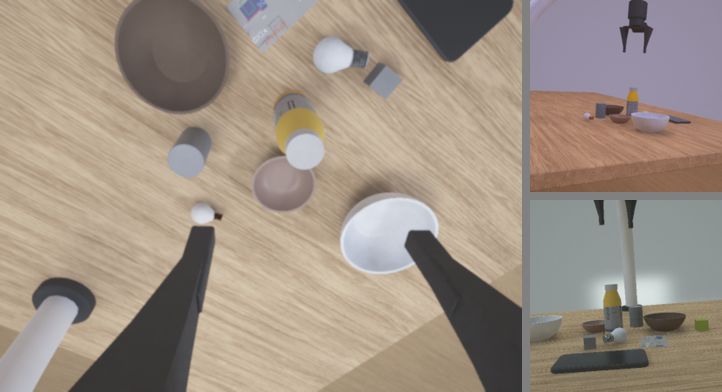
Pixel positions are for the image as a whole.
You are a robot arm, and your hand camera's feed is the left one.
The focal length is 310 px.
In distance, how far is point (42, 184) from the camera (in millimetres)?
401

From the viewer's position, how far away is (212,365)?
604 millimetres

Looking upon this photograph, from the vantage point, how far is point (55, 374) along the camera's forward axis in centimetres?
224.2

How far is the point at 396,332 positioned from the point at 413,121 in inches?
15.14

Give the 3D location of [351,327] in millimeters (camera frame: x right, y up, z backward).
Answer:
(159, -231, -546)

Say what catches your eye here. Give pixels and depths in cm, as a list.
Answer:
- cylinder [190, 152]: 31.9 cm
- block [382, 80]: 31.3 cm
- bulb [338, 55]: 29.4 cm
- bowl [172, 54]: 31.9 cm
- bottle [298, 130]: 24.8 cm

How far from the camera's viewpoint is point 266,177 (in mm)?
390

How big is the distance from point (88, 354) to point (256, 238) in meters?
0.424

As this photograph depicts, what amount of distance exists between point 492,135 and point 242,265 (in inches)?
14.32

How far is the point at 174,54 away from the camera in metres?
0.319

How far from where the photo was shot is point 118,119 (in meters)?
0.358

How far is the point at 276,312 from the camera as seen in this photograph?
1.724 feet

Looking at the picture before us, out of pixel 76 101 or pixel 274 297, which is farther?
pixel 274 297

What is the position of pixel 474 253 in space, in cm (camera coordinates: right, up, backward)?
(31.4, -8.5, -45.9)

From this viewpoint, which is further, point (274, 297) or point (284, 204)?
point (274, 297)

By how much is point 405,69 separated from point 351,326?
41.9cm

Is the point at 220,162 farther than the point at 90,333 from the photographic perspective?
No

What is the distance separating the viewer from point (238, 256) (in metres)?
0.463
